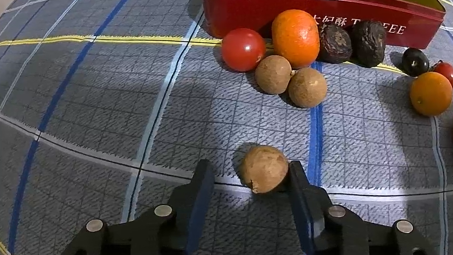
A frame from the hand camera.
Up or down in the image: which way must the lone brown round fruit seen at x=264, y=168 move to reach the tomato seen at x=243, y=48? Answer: Up
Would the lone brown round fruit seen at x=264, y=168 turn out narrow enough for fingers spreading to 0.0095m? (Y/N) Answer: N
